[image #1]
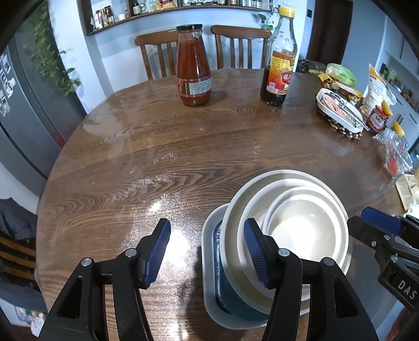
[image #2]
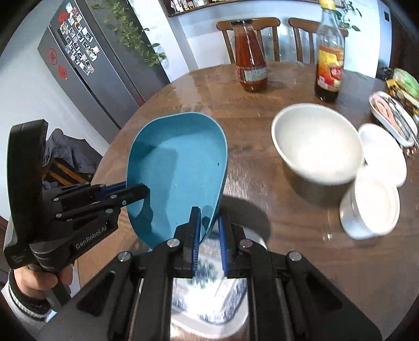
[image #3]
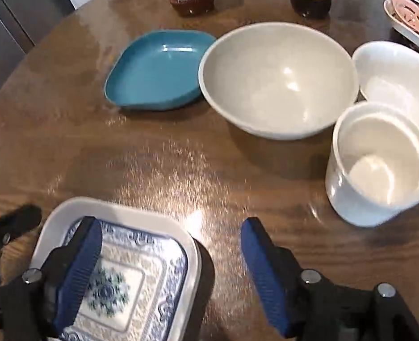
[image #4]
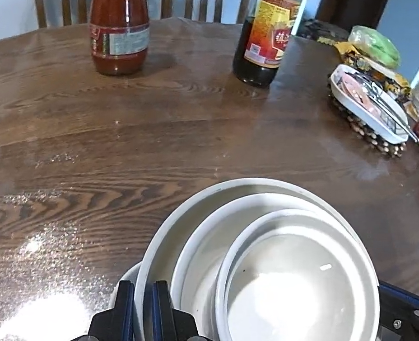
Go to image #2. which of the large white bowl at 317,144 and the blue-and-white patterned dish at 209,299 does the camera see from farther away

the large white bowl

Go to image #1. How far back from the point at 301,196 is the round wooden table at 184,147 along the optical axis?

~13.3 centimeters

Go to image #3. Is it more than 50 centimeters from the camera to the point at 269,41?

no

